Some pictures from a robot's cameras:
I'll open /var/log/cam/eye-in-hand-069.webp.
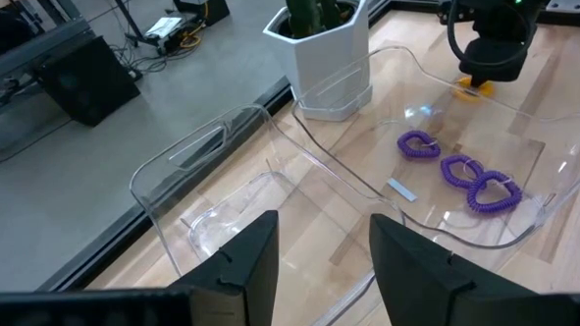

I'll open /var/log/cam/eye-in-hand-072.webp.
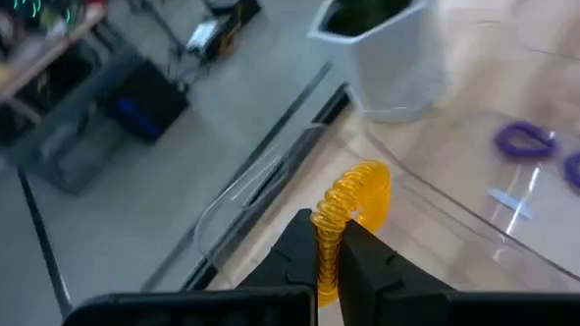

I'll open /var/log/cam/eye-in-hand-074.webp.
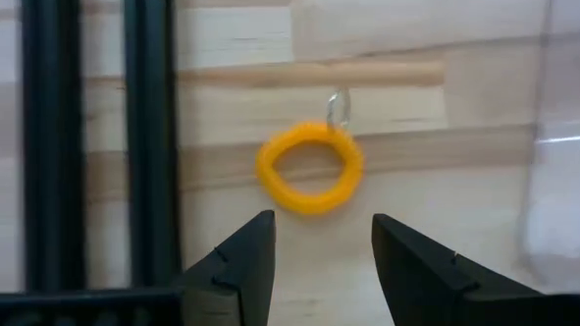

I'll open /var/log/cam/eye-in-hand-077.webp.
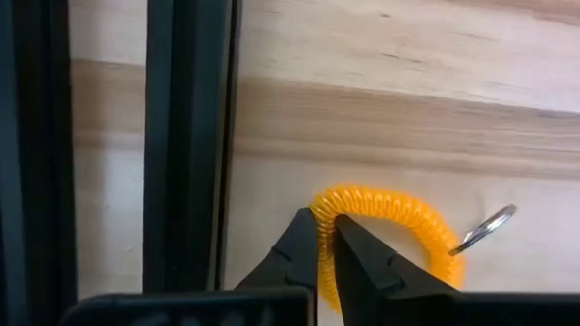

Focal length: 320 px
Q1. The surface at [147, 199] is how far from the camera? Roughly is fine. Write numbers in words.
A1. nine centimetres

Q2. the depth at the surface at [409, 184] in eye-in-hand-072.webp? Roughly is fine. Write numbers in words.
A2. thirty-six centimetres

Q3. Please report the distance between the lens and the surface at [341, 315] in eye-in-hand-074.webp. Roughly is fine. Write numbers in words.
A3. seventeen centimetres

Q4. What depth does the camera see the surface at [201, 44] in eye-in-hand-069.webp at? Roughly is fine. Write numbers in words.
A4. three hundred four centimetres

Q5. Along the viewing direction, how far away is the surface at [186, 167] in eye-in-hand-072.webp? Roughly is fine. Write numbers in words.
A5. two hundred thirty-one centimetres

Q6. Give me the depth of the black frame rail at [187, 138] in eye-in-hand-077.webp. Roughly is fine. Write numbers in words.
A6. nine centimetres

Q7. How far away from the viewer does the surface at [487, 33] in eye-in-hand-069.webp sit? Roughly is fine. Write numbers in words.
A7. thirty-eight centimetres

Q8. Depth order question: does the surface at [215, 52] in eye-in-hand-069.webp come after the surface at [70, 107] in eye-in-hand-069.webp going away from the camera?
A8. yes

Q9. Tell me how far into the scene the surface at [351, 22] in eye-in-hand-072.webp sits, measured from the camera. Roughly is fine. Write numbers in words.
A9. thirty-six centimetres

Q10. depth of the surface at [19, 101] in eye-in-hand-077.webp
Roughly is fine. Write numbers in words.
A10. nine centimetres

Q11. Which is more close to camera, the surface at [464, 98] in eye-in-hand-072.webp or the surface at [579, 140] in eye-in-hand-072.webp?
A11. the surface at [579, 140] in eye-in-hand-072.webp

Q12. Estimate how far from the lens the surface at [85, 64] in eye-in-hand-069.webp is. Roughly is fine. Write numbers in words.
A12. two hundred twenty-eight centimetres

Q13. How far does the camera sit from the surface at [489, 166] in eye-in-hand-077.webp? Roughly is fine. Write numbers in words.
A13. ten centimetres

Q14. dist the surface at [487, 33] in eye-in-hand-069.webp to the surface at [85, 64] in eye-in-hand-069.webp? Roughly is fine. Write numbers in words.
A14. two hundred fifty-nine centimetres

